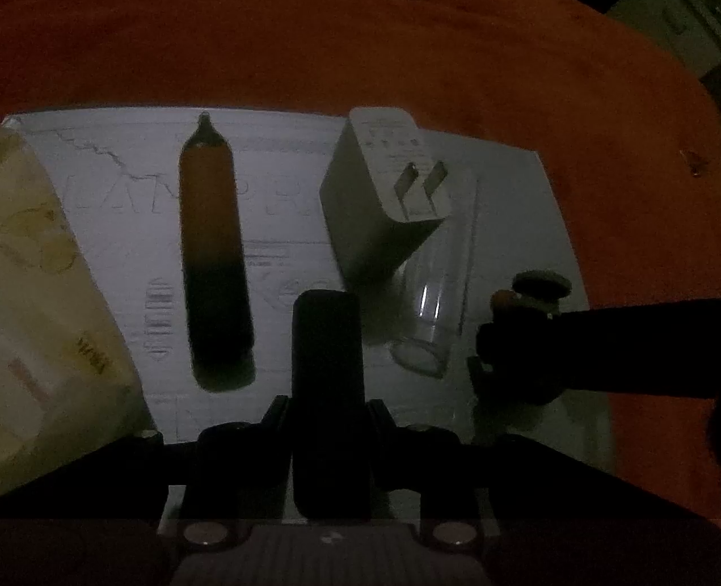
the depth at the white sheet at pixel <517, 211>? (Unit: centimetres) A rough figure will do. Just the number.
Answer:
24
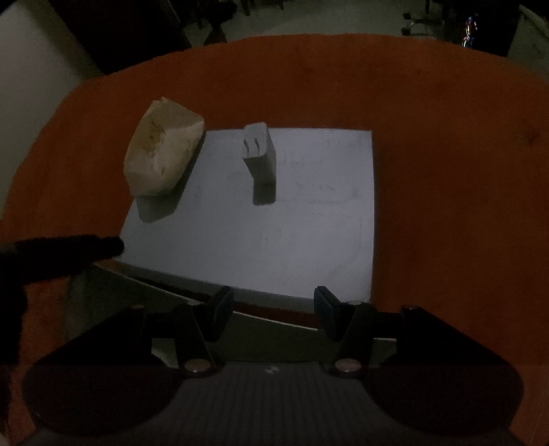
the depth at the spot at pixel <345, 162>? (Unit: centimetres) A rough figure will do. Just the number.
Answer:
33
